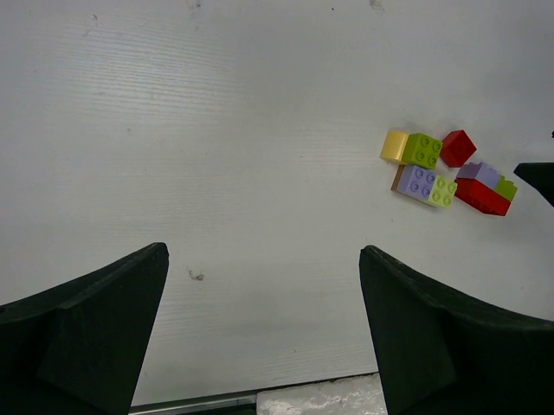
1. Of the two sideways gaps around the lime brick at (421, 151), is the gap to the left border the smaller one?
No
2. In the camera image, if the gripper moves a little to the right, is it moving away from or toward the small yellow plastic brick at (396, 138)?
Toward
